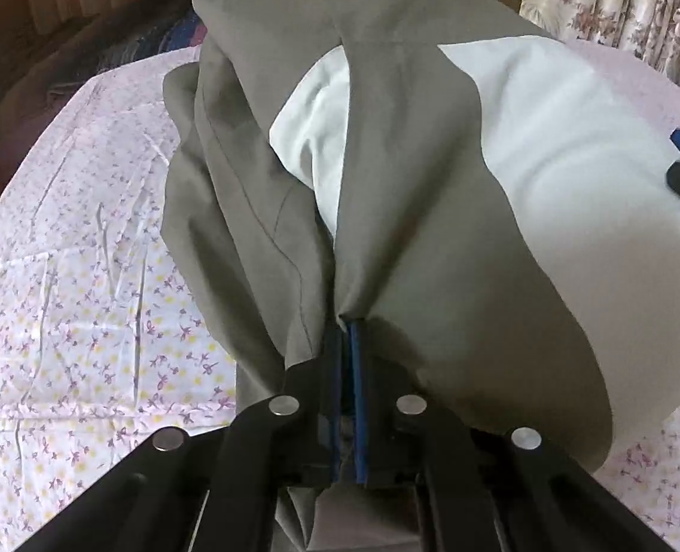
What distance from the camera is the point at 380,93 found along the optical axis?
0.473ft

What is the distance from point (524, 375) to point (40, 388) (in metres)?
0.218

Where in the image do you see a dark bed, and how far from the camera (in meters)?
[60,59], 1.105 meters

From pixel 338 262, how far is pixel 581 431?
104 mm

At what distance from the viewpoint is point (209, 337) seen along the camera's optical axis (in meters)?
0.161

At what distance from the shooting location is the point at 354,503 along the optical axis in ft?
0.319

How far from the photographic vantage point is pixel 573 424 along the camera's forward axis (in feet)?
0.307

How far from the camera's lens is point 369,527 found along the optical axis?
9.7 centimetres

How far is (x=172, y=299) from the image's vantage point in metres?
0.173

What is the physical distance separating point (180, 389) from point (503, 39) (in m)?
0.241

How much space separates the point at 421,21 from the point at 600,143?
11.4 centimetres

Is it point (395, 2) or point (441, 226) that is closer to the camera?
point (441, 226)

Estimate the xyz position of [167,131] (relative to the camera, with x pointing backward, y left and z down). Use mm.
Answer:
(-270, 147, -120)

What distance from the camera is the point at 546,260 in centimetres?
11.8

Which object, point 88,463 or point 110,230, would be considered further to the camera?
point 110,230

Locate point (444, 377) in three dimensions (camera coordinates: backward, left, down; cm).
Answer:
(-11.2, -3.3, 3.3)

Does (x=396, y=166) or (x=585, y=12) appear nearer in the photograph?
(x=396, y=166)

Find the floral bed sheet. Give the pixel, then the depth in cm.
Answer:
(60, 305), 16.9 cm

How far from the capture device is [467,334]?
4.53 inches
